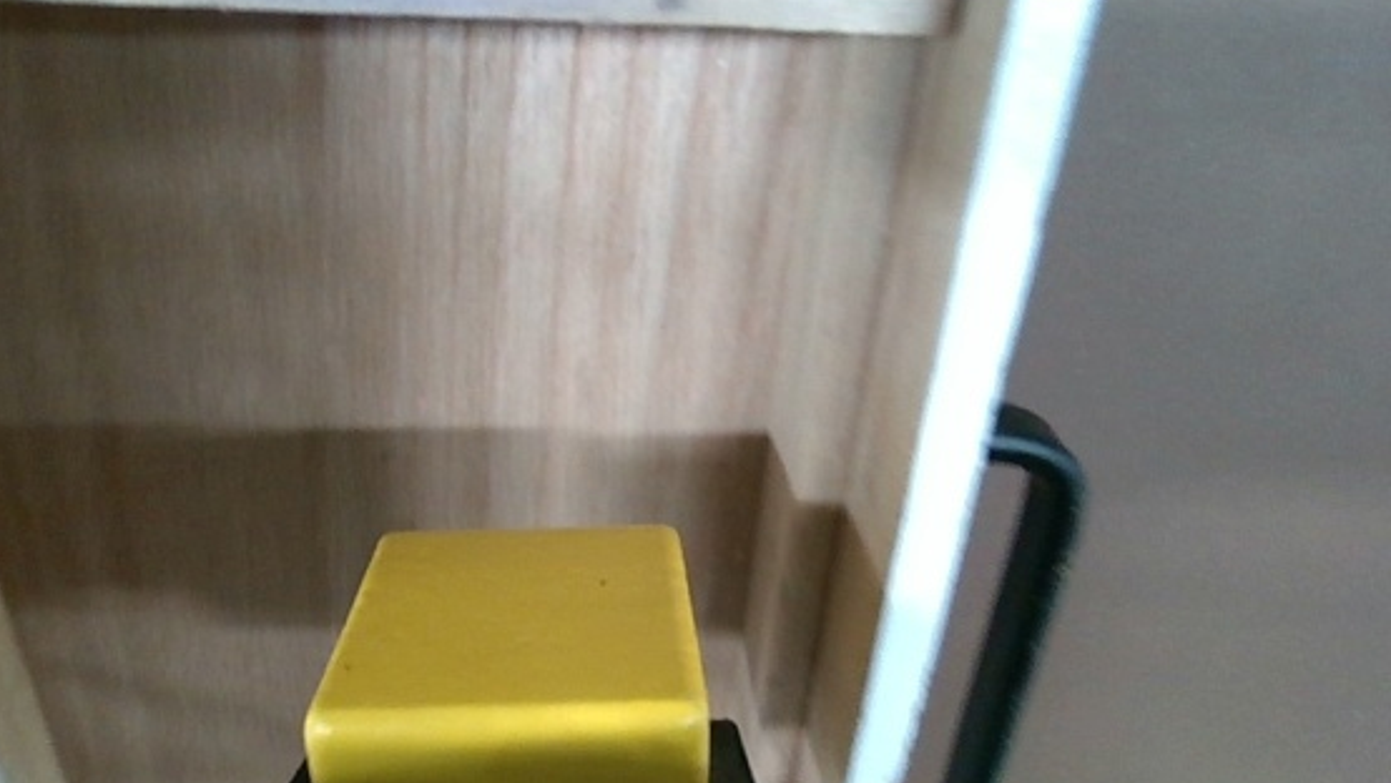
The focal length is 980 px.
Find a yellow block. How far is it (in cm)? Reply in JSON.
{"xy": [505, 734], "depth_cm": 12.3}
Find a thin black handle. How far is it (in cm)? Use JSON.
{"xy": [1025, 445], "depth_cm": 15.9}
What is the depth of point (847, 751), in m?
0.149
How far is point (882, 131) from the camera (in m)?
0.132
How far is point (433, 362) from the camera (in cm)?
16.5
